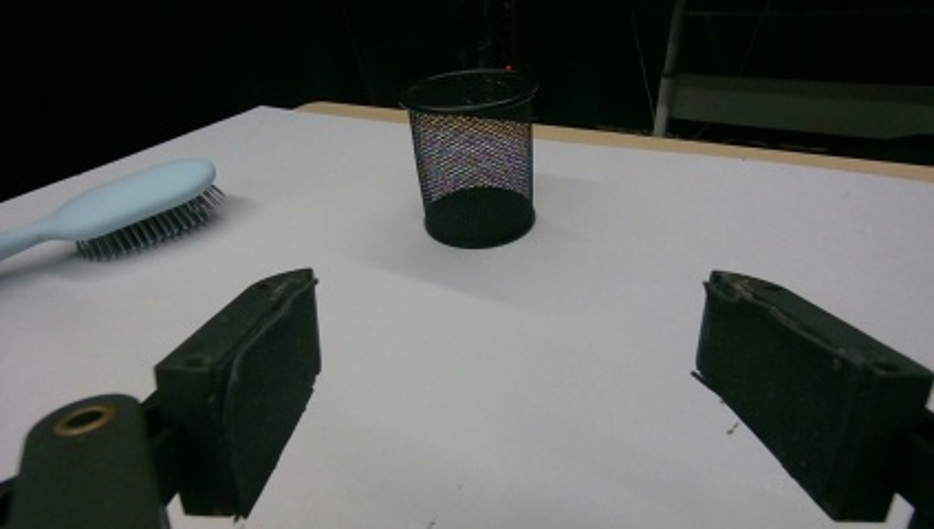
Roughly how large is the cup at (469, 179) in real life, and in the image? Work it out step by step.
True span ≈ 12.8 cm
Edge pixels: (469, 71), (469, 247)
Span in the image = 247 - 71 = 176 px
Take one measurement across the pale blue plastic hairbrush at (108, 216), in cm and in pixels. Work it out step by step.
True span ≈ 5.4 cm
Edge pixels: (98, 188), (122, 254)
Span in the image = √((122 - 98)² + (254 - 188)²) = 70 px
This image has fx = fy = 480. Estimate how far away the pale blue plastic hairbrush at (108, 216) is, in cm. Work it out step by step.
Distance = focal length · true span / span in the image = 480 · 5.4 / 70 = 37.0 cm
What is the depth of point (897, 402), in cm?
6.1
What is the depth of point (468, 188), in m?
0.307
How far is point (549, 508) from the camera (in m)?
0.182
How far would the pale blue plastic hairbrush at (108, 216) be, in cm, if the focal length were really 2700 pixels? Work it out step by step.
Distance = focal length · true span / span in the image = 2700 · 5.4 / 70 = 208.3 cm
